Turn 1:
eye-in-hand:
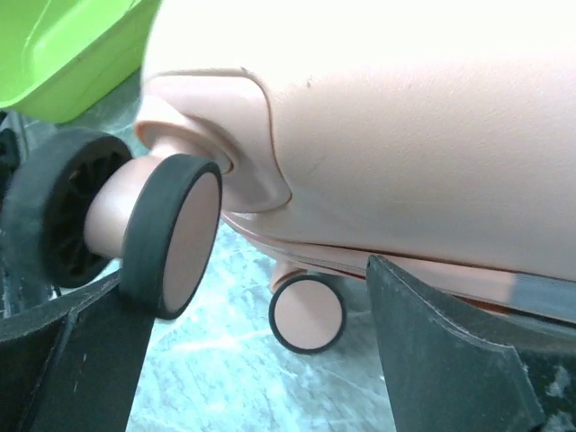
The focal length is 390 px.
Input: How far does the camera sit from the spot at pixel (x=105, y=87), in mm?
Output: Close to 506 millimeters.
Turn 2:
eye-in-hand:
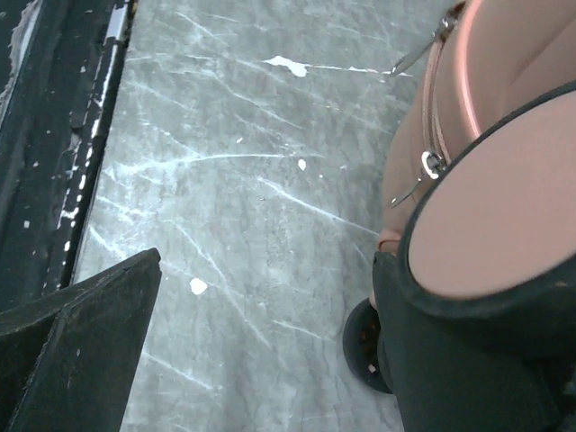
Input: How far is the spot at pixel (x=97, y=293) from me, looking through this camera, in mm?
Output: Around 98 millimeters.
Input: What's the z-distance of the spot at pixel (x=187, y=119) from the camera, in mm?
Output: Estimated at 272 millimeters.
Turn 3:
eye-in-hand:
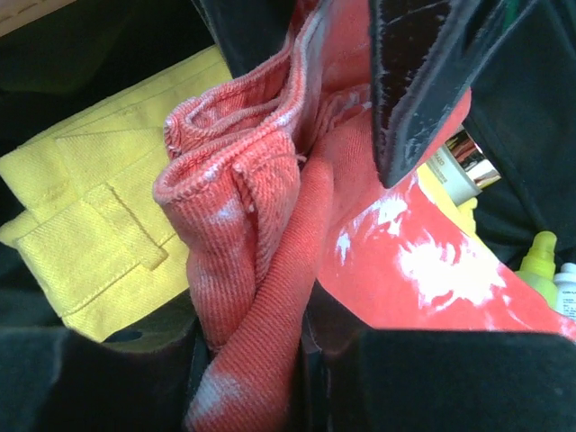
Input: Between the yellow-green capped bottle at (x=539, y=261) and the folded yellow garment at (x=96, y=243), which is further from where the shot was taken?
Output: The yellow-green capped bottle.
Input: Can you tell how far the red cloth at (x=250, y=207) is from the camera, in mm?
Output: I'd say 81 millimeters.
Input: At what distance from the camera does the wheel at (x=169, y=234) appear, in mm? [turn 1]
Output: 109 millimeters or so.
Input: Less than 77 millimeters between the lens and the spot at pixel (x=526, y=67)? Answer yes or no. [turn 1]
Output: no
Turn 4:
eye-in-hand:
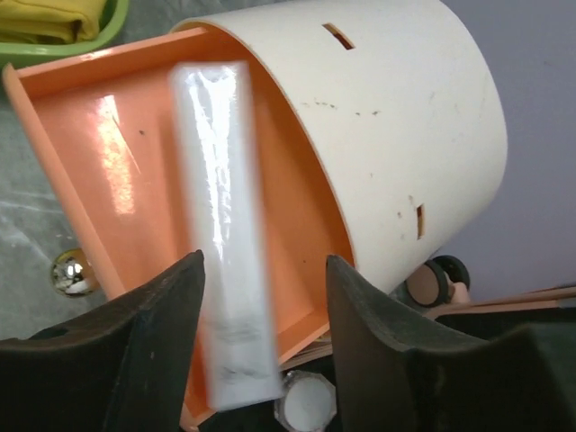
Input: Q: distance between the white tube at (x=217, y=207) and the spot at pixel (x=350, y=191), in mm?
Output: I get 68 millimeters.
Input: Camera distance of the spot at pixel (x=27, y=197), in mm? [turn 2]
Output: 241 millimeters.
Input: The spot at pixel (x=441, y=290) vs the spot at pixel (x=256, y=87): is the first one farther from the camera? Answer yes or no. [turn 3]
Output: yes
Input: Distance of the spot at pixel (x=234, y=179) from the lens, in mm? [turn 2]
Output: About 261 millimeters.
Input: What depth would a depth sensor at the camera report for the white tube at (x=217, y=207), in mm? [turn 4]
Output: Approximately 201 millimeters.
